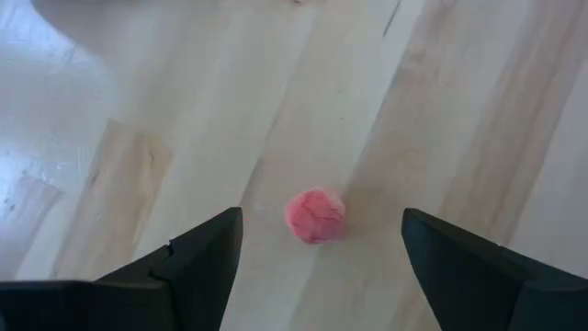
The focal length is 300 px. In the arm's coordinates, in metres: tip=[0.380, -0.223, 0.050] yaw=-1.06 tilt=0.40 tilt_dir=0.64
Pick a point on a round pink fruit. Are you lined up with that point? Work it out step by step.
Round pink fruit: at (315, 214)
Going straight down, the gripper lands at: (322, 212)
Offset right in the picture ≈ -0.003 m
Offset up in the picture ≈ -0.002 m
Picture right, in the arm's axes = (cos(yaw), sin(yaw)) = (cos(-1.06), sin(-1.06)) = (0.489, -0.872)
Picture up, in the arm's axes = (-sin(yaw), cos(yaw)) = (0.872, 0.489)
Move = offset right · picture right + offset up · picture up = -0.003 · (0.489, -0.872) + (-0.002) · (0.872, 0.489) = (-0.003, 0.002) m
Goal = tip + move = (0.380, -0.223) + (-0.003, 0.002) = (0.377, -0.221) m
Distance to move = √((-0.003)² + 0.002²) = 0.004 m
Lined up (within 0.02 m)? 0.004 < 0.02, so yes
